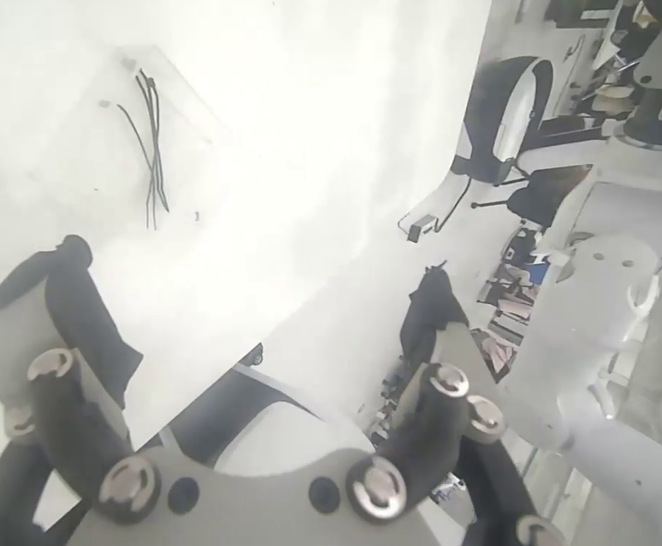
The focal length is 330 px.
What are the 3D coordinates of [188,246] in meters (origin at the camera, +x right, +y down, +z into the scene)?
(-0.125, -0.024, 0.263)

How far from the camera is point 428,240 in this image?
286.9 centimetres

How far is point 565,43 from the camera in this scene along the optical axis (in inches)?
114.43

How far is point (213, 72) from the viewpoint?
0.714 ft

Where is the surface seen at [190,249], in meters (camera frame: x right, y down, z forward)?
(-0.125, -0.021, 0.266)

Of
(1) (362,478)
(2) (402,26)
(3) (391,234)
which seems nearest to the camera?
(1) (362,478)

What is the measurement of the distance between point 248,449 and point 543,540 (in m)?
0.397

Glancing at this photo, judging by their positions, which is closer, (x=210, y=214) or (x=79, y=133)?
(x=79, y=133)

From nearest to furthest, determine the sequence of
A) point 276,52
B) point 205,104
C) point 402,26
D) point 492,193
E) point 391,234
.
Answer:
1. point 205,104
2. point 276,52
3. point 402,26
4. point 391,234
5. point 492,193

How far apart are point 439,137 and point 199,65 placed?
456 millimetres

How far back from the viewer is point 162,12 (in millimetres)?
175

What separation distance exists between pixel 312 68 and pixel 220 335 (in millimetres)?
282

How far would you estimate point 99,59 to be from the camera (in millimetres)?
158

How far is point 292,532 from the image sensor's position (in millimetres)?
56

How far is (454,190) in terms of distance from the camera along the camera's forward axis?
2.850 m

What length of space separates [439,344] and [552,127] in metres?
2.895

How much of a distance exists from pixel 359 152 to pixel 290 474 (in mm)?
395

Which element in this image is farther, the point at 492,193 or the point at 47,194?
the point at 492,193

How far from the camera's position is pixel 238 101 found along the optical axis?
244mm

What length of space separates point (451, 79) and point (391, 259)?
6.383ft

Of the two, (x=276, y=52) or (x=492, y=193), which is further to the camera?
(x=492, y=193)

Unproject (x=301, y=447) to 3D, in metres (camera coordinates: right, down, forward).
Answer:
(-0.043, 0.209, 0.406)

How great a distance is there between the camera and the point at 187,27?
0.191 meters
